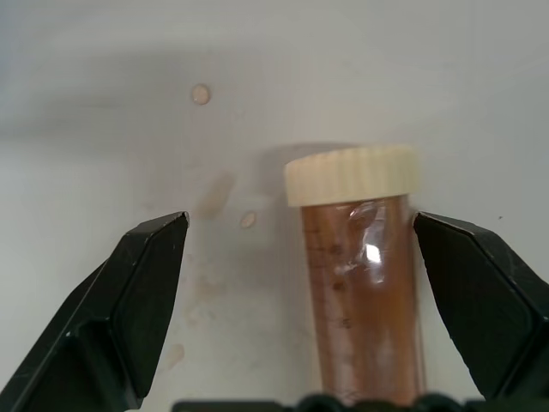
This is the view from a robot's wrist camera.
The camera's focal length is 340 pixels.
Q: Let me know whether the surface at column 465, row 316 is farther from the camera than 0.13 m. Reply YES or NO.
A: NO.
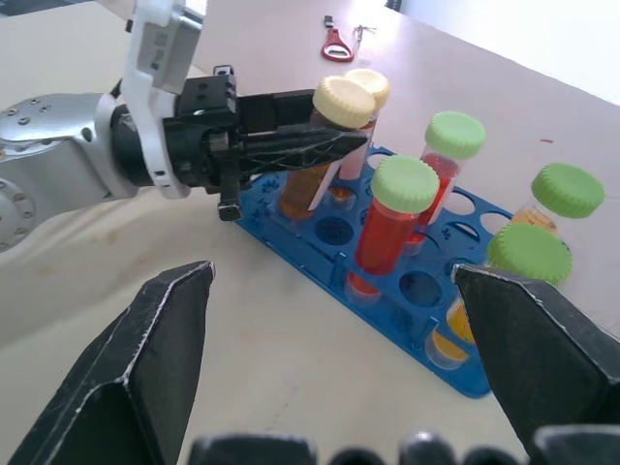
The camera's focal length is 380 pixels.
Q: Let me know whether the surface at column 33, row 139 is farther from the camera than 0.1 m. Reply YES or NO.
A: YES.
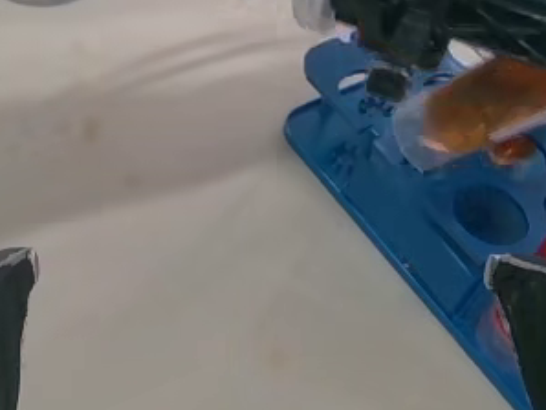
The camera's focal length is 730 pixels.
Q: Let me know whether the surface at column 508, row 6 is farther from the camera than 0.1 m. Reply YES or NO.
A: YES.
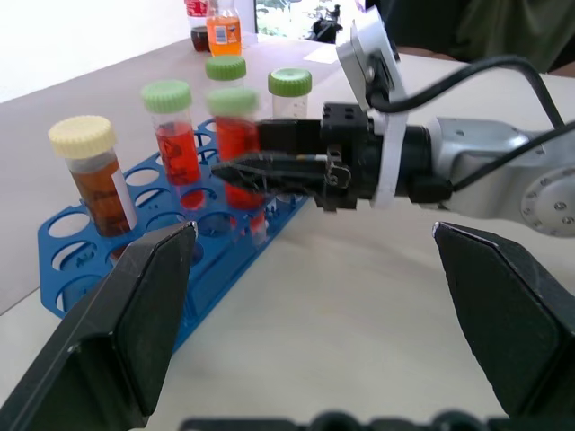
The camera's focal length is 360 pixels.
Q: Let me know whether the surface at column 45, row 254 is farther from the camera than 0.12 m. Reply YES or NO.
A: YES.
